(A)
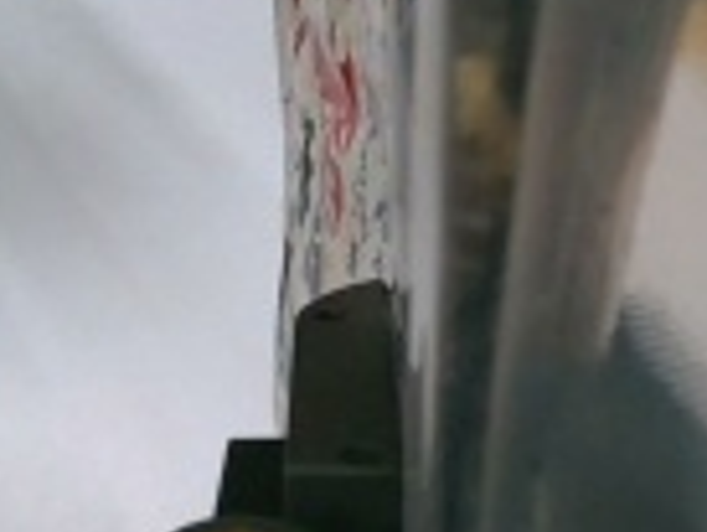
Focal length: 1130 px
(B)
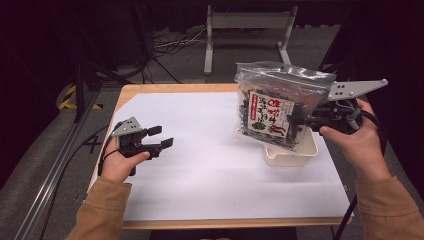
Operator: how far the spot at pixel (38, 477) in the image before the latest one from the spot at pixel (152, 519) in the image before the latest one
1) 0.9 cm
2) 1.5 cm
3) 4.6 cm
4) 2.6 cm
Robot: 3)
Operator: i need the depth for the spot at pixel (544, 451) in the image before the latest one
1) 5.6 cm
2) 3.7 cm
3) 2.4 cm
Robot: 1)
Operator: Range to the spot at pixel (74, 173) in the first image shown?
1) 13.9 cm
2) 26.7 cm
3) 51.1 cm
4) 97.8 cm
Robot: 3)
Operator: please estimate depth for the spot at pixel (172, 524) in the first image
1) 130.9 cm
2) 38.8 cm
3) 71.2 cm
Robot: 2)
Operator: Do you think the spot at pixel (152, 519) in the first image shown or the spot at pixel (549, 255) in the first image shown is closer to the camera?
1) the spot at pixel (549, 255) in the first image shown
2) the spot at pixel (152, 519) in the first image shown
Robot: 1)
